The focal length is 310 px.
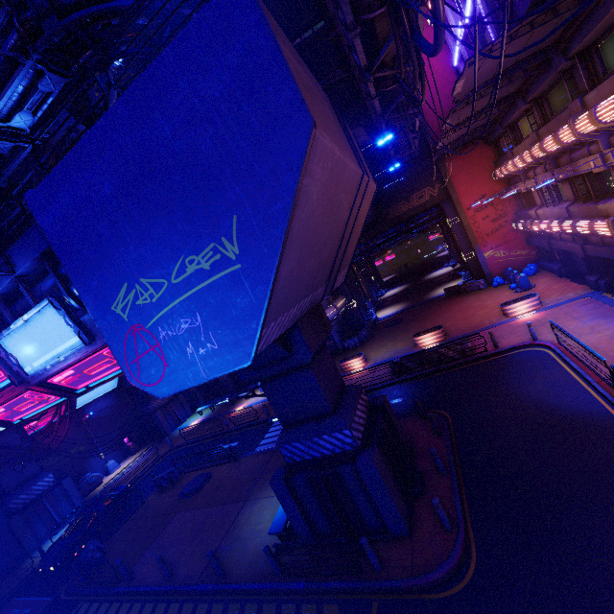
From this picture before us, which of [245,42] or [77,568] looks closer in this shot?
[245,42]

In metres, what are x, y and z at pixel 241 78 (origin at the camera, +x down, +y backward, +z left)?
(-4.01, -5.38, 1.15)

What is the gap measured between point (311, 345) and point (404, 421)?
330 inches

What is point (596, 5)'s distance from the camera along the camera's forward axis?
10180 millimetres

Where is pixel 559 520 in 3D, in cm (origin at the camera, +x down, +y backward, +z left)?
(566, -814, -670)

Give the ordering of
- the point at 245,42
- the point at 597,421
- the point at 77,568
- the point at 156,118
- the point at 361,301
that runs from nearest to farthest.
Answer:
the point at 245,42 → the point at 156,118 → the point at 597,421 → the point at 77,568 → the point at 361,301

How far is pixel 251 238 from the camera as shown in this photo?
609 centimetres

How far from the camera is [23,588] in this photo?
57.5 ft

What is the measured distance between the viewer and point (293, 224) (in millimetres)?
6203

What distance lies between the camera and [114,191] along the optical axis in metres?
6.86

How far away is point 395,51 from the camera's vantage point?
35.3ft

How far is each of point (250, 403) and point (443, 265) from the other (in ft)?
128

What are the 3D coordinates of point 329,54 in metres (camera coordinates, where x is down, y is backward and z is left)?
(-14.08, -17.09, -1.26)

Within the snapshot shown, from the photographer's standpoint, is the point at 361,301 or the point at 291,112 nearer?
the point at 291,112

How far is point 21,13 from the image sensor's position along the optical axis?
12.1 m

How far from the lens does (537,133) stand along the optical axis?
682 inches

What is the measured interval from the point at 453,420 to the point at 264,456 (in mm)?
10986

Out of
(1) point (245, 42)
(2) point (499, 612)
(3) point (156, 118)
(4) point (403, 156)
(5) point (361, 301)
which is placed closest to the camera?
(1) point (245, 42)

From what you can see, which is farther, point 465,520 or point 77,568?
point 77,568

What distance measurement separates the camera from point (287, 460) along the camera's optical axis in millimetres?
11070

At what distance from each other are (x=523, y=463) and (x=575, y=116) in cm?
1405

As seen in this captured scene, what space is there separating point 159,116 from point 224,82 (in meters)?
1.55

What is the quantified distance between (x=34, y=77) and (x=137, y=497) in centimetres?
2520
